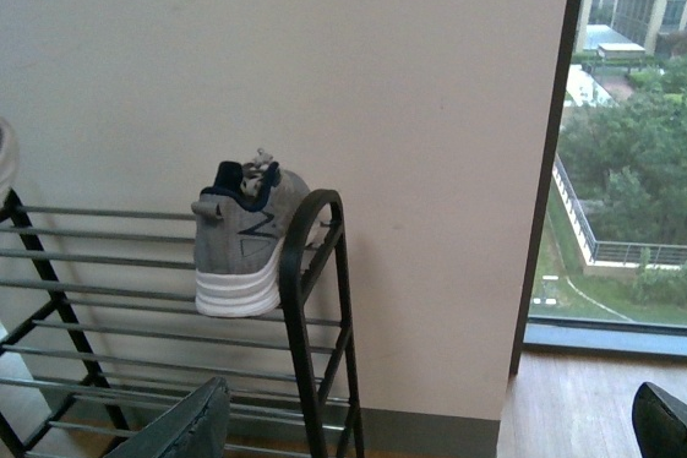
- forward fingertip travel left to the shoe at pixel 246,211: 334 millimetres.
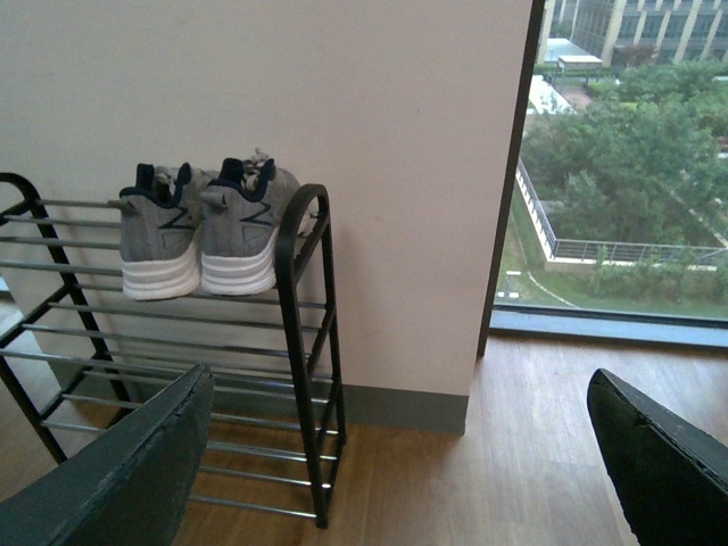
- forward fingertip travel left to the white sole at pixel 163,279: 328 millimetres.
